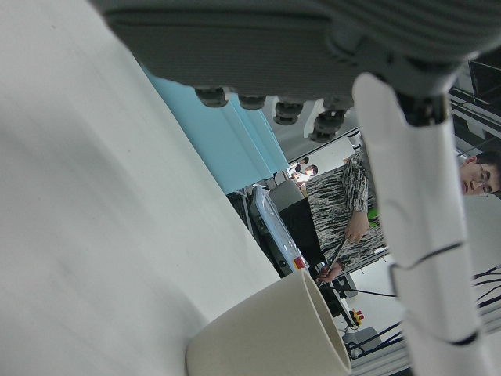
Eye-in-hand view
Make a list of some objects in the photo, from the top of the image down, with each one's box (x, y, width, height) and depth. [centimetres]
1. light blue box: [143, 68, 145, 125]; 59.0 cm
2. beige cup: [186, 271, 165, 105]; 23.0 cm

